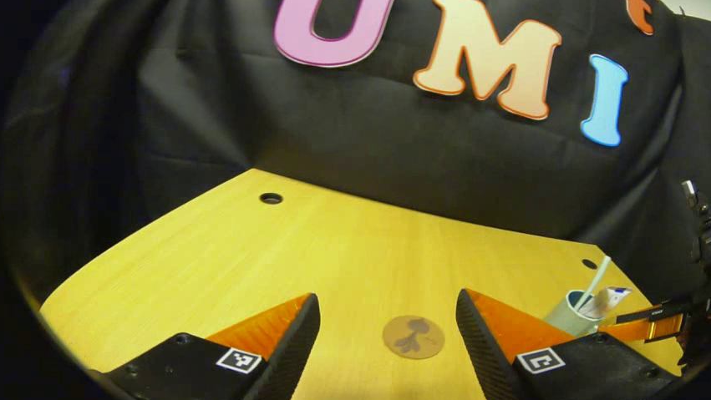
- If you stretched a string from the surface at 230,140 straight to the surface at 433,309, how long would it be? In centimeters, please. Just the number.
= 61.3
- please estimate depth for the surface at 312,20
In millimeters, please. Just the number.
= 462
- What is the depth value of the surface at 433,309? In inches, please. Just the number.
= 13.9
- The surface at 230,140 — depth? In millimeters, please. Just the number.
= 614
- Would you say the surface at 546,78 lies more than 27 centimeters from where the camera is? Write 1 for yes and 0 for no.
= 1
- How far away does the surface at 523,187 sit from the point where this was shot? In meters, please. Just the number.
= 0.590
